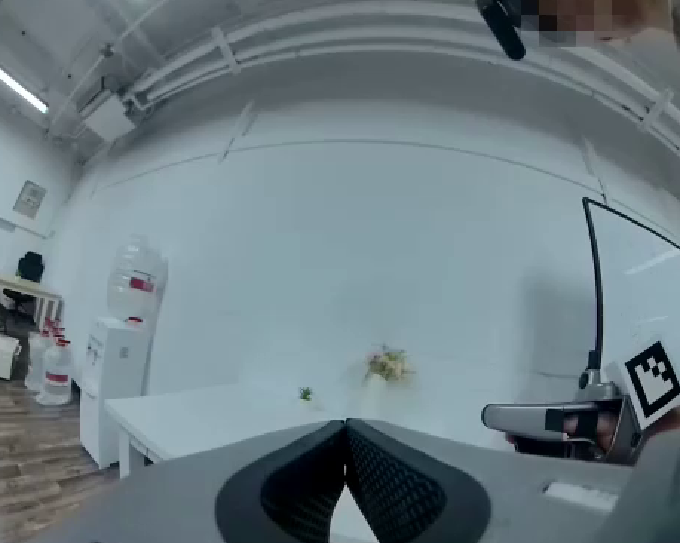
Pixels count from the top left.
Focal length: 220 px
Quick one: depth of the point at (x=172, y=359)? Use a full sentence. Looking through the camera, the point at (x=172, y=359) is about 1033 mm away.
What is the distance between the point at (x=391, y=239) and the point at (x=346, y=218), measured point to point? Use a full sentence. distance from the point at (x=391, y=239) to the point at (x=346, y=218) is roughly 243 mm
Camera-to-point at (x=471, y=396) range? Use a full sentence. The z-distance from the camera to the point at (x=471, y=396) is 716 mm.
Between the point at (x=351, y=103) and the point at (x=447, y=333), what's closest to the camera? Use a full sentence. Comparing how far the point at (x=351, y=103) and the point at (x=447, y=333) are from the camera, the nearer is the point at (x=447, y=333).
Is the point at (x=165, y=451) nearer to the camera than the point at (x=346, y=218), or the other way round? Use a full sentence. Of the point at (x=165, y=451) and the point at (x=346, y=218), the one nearer the lens is the point at (x=165, y=451).
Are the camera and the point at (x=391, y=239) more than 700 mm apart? Yes
